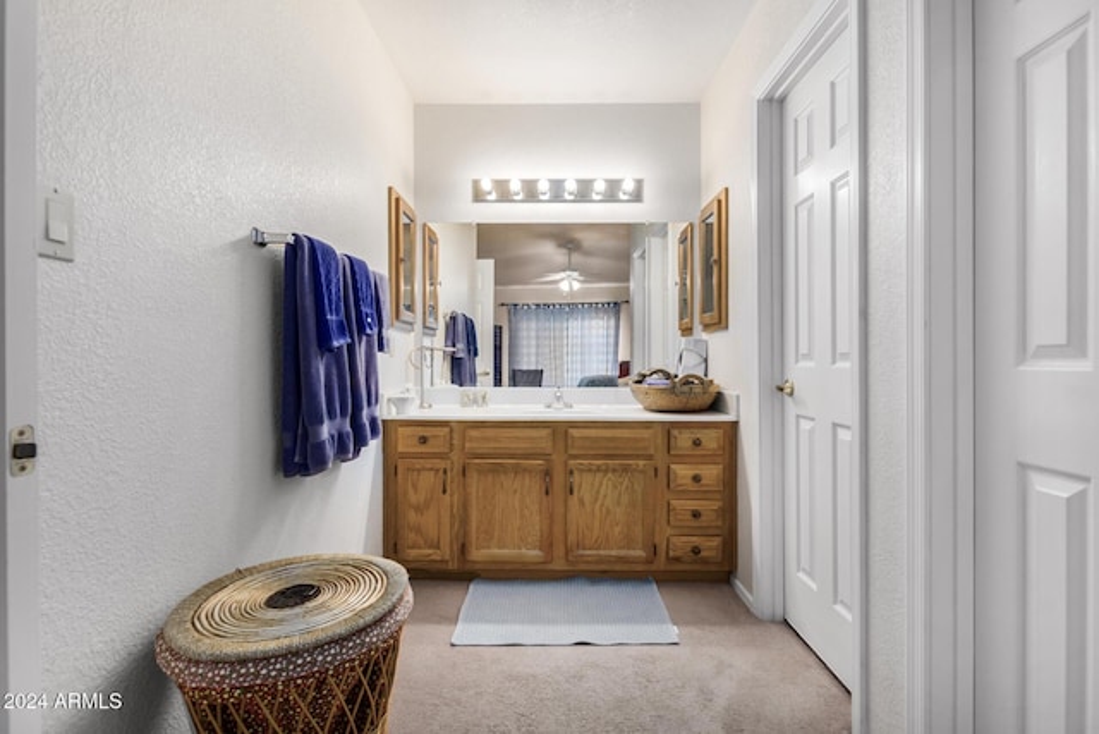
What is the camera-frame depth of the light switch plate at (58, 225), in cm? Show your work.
Edges: (56, 188), (55, 259)
Real size across the view ≈ 11.4 cm
Size in pixels = √((56 − 55)² + (259 − 188)²) = 71 px
Focal length ≈ 510 px
Distance = focal length × real size ÷ size in pixels = 510 × 11.4 ÷ 71 = 81.9 cm
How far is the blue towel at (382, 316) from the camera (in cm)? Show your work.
Edges: (380, 272), (384, 353)
Real size across the view ≈ 34.2 cm
Size in pixels = √((384 − 380)² + (353 − 272)²) = 81 px
Distance = focal length × real size ÷ size in pixels = 510 × 34.2 ÷ 81 = 215.3 cm
